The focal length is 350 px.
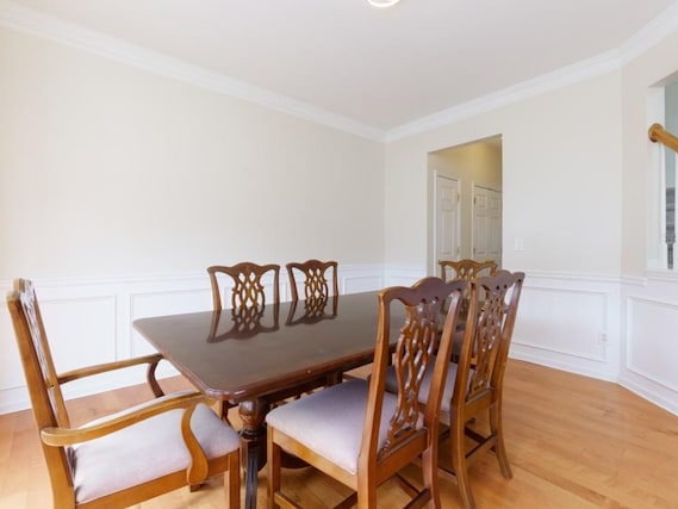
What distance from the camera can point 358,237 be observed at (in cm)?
433

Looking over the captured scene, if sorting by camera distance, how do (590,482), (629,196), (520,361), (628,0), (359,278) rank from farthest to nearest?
(359,278)
(520,361)
(629,196)
(628,0)
(590,482)

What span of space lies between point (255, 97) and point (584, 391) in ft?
12.4

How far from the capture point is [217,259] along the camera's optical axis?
318 centimetres

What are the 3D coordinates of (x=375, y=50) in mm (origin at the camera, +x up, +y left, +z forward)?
(1598, -290, 2713)

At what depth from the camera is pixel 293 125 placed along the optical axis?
146 inches

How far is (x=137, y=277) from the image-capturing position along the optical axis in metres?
2.76

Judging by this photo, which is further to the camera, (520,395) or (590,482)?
(520,395)

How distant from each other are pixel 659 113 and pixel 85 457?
12.7 ft

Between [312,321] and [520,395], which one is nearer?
[312,321]

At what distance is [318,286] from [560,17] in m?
2.49

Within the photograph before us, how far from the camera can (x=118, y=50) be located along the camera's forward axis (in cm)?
263

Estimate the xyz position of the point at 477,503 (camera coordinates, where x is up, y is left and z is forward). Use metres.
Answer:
(-1.07, -0.59, 1.48)

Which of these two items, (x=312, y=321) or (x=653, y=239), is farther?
(x=653, y=239)

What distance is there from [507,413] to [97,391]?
115 inches

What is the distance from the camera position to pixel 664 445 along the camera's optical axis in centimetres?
189

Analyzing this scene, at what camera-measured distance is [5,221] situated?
2.28 m

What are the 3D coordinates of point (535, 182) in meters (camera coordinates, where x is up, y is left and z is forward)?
(0.68, -1.86, 3.26)

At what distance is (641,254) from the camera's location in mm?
2582

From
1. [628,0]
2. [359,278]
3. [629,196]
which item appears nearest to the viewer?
[628,0]

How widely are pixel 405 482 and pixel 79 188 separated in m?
2.80

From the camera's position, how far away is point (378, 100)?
3.65m

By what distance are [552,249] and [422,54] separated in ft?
6.74
